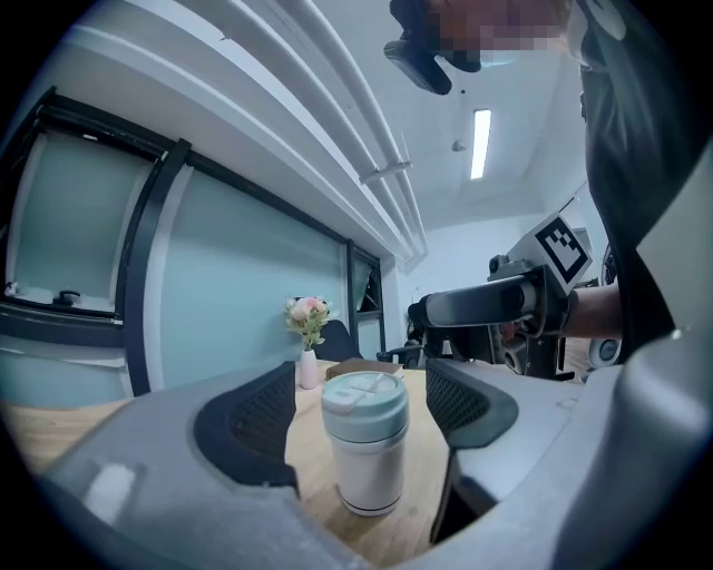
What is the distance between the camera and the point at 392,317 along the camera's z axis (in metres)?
2.480

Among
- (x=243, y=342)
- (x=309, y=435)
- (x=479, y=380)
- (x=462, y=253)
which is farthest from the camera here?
(x=462, y=253)

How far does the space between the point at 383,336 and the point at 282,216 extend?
6.974ft

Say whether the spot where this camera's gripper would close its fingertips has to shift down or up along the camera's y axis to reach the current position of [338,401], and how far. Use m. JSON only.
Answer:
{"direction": "down", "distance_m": 0.048}

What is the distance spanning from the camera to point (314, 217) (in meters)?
1.394

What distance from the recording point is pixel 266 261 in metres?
1.030

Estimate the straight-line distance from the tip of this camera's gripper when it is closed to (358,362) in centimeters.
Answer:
58.2

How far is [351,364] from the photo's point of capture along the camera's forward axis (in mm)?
599

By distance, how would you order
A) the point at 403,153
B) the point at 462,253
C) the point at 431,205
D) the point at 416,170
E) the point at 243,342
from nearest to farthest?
the point at 243,342 → the point at 403,153 → the point at 416,170 → the point at 462,253 → the point at 431,205

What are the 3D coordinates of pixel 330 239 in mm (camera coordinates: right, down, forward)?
(-297, -449, 1717)

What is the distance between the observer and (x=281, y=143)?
0.757 metres

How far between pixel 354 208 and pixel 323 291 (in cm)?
85.4

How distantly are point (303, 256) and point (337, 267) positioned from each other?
477 mm

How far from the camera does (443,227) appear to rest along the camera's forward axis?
121.42 inches

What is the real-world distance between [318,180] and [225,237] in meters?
0.700

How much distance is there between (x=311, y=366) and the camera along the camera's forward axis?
19.54 inches

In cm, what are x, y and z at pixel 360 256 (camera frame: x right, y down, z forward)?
(2.4, -35.0, 223.1)

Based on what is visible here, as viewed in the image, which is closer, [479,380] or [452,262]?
[479,380]

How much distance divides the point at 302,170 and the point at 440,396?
1.192 meters

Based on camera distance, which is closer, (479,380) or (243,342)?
(479,380)

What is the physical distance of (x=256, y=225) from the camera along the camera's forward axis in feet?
3.200

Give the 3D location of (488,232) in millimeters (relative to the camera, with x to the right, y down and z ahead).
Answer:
(2485, -968, 2672)

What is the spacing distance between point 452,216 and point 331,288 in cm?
294.5

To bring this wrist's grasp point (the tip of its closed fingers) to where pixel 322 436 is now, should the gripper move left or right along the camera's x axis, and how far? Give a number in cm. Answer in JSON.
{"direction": "left", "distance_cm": 8.0}

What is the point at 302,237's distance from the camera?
1.355 meters

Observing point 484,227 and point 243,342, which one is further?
point 484,227

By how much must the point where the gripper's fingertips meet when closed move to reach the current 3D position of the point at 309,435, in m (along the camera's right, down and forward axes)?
(-0.108, 0.257, 0.151)
